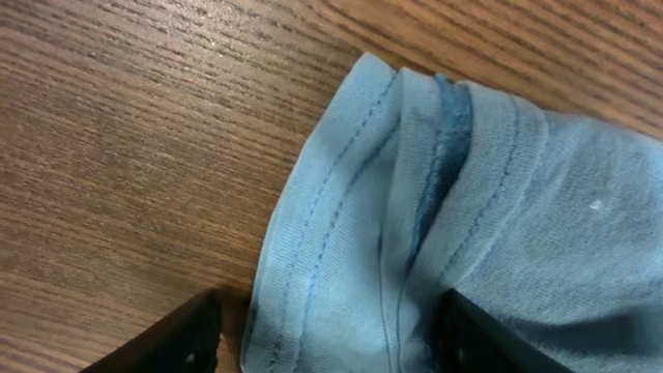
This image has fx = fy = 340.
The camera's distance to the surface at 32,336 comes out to 10.5 centimetres.
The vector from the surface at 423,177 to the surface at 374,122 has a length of 1.9 centimetres.
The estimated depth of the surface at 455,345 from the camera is 8.2 centimetres.
